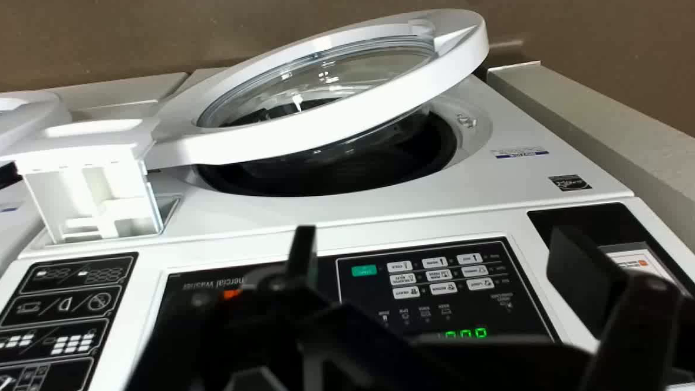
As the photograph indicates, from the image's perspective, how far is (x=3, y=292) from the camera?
42.3 cm

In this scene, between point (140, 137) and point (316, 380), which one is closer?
point (316, 380)

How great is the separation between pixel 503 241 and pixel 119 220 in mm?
416

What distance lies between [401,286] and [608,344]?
0.30m

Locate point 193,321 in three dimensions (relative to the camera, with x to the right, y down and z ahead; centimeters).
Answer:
(-3.5, 2.9, 10.0)

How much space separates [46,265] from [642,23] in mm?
1400

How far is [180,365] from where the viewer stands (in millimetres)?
86

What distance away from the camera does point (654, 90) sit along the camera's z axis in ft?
4.03

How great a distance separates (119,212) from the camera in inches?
18.95

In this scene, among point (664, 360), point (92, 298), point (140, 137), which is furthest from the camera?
point (140, 137)

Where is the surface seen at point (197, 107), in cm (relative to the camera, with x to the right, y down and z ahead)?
(-25.5, -15.0, 73.7)

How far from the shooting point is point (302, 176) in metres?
0.58

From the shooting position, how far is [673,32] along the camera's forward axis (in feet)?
3.81

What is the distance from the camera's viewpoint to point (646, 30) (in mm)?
1154

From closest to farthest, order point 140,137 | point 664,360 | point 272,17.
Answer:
point 664,360 < point 140,137 < point 272,17

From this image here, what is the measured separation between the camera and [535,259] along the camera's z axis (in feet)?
1.27

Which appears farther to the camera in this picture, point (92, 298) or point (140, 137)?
point (140, 137)

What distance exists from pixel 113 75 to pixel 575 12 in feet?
4.18

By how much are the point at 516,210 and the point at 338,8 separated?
91.4 centimetres

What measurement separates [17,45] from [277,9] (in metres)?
0.71

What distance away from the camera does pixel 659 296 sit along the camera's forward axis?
0.359ft

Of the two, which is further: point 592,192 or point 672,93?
point 672,93

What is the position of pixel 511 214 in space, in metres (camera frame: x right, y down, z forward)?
(0.168, 0.020, 0.444)
